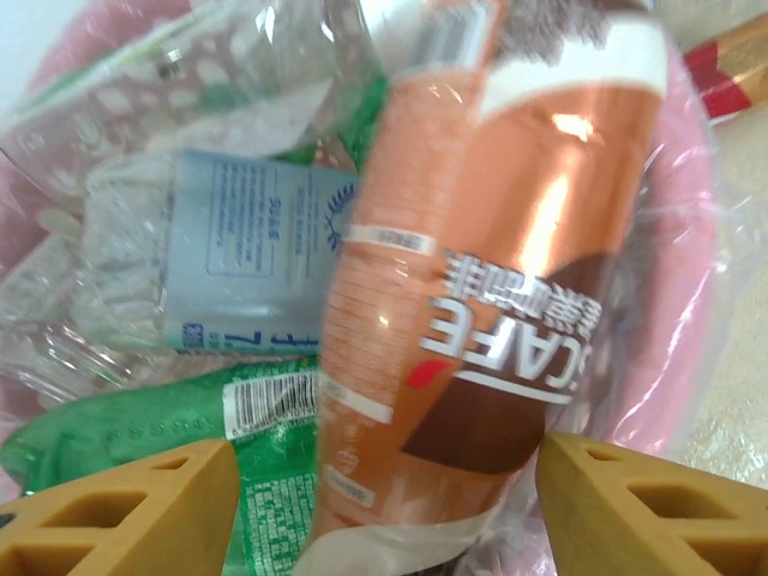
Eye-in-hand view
Q: Looking through the camera, which side of the orange-brown bottle at (x=480, y=301) does the green bottle at (x=157, y=420) sit on, right or left?
A: left
Q: Sweeping the orange-brown bottle at (x=480, y=301) away from the green bottle at (x=157, y=420) means moving it which way in the image, right or left?
A: right
Q: Assuming the green bottle at (x=157, y=420) and the orange-brown bottle at (x=480, y=301) were identical in real size, which would cover more pixels, the orange-brown bottle at (x=480, y=301) or the green bottle at (x=157, y=420)?
A: the orange-brown bottle
